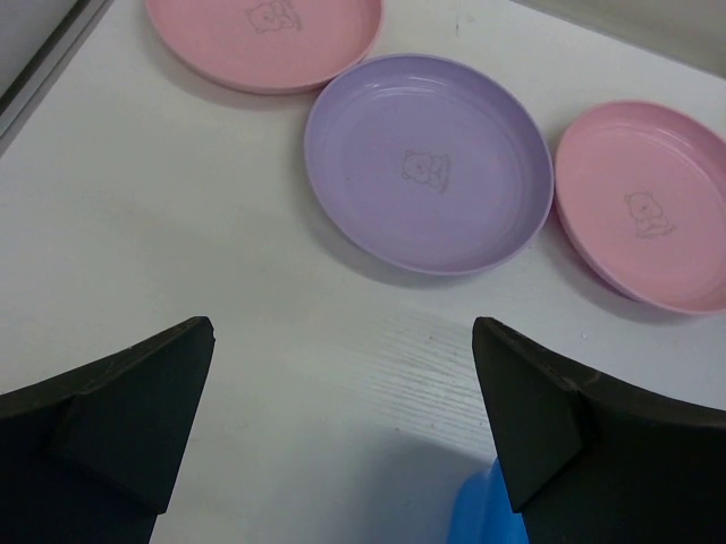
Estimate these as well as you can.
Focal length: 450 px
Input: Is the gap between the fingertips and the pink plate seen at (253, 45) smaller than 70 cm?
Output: Yes
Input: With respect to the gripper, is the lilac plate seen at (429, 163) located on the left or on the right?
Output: right
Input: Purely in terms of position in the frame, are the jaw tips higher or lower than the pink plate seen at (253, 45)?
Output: Lower.
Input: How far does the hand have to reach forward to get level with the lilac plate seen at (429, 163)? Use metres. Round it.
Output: Roughly 0.22 m.
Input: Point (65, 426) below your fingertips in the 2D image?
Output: Yes.
